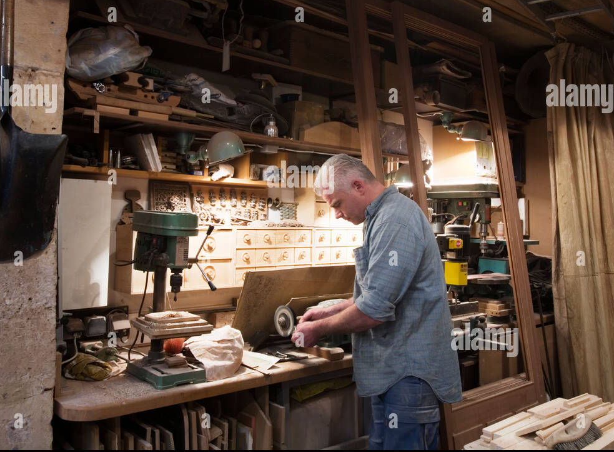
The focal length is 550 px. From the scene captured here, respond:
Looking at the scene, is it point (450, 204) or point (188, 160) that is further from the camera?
point (450, 204)

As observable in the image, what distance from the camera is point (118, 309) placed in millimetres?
2659

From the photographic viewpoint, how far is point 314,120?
11.6 ft

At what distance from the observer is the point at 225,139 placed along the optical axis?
9.54 feet

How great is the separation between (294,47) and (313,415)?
206cm

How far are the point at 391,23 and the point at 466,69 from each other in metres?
1.22

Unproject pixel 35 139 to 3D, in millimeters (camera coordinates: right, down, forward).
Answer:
(-920, -294, 1858)

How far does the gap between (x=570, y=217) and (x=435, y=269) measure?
7.31ft

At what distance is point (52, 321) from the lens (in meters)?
2.01

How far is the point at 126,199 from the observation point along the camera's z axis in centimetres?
303

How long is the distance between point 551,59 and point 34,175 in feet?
12.0

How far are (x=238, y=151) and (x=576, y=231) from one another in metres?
2.49

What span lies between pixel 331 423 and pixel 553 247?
2.22m

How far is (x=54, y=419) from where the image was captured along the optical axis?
2093 mm

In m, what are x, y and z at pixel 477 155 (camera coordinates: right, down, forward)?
(1.39, -0.57, 4.53)

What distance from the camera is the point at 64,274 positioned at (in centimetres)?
238

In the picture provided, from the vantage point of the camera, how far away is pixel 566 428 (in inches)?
91.7

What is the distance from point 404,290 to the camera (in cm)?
204

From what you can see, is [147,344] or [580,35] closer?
[147,344]

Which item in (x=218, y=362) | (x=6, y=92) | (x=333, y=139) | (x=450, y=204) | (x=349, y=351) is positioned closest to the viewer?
(x=6, y=92)

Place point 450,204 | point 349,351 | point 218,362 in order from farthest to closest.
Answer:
point 450,204, point 349,351, point 218,362

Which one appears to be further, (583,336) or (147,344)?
(583,336)
